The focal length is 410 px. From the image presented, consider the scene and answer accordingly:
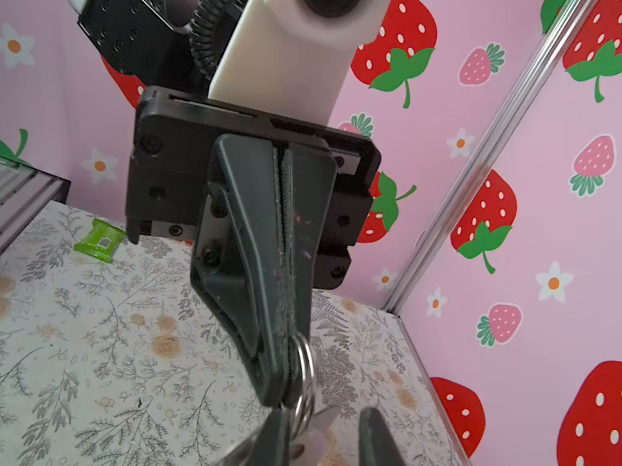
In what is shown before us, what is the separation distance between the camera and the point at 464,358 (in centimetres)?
75.7

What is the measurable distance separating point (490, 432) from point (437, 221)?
1.296ft

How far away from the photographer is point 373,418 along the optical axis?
91 millimetres

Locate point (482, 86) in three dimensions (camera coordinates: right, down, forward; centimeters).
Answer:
(34.2, -27.5, 78.0)

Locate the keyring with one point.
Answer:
[307,374]

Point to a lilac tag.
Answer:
(310, 451)

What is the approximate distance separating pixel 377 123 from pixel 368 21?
0.69 m

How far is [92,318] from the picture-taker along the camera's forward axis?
541 millimetres

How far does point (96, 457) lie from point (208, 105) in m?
0.40

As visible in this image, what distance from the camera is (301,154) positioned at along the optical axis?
0.15 m

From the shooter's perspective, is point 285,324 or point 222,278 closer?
point 285,324

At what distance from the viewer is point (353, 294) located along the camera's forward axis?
0.96 metres

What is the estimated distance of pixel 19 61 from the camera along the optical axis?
65.6cm

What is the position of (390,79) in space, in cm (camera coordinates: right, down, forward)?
(15.2, -27.5, 75.0)

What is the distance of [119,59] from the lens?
0.23 metres

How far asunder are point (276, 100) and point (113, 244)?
1.906ft

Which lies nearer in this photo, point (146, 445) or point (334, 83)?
point (334, 83)

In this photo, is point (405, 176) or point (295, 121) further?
point (405, 176)

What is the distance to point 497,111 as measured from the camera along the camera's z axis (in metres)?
0.81
